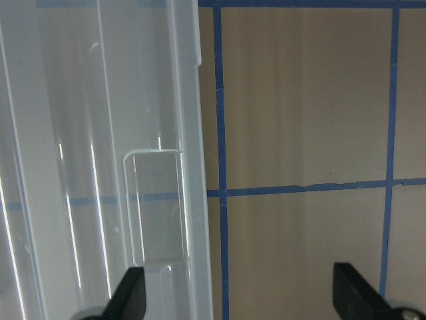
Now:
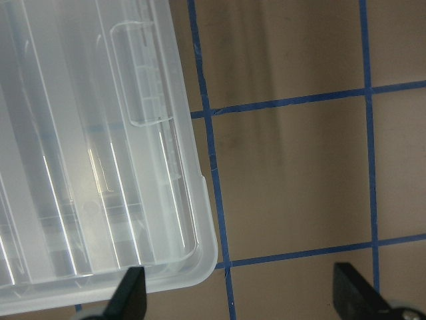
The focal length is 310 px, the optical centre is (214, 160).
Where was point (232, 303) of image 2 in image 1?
out of view
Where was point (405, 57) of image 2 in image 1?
[264, 160]
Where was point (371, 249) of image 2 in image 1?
out of view
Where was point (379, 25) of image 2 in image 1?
[237, 125]
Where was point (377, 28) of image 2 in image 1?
[234, 128]
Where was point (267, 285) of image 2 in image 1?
out of view
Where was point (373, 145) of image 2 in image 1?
[227, 248]
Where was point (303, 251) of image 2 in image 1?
out of view
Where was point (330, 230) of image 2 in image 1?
out of view
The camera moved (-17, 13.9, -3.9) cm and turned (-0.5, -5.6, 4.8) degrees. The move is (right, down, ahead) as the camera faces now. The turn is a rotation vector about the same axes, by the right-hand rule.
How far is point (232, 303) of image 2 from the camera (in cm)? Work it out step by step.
In image 1: out of view, so can't triangulate
Depth by eye ≈ 50.4 cm
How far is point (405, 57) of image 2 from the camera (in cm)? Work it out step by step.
In image 1: (264, 160)
Lens distortion: small
With the camera's turn undone = (264, 160) rotated by (0.5, 5.6, -4.8) degrees = (295, 152)
Parallax in x = 295 - 405 = -110 px
Pixels from centre = 295 - 214 = 81 px
Depth = (focal length · move right - pixels from centre · move ahead) / parallax = (310 · (-17) - 81 · (-3.9)) / (-110) = (-5270 - (-315.9)) / (-110) = -4954.1 / (-110) = 45.0 cm
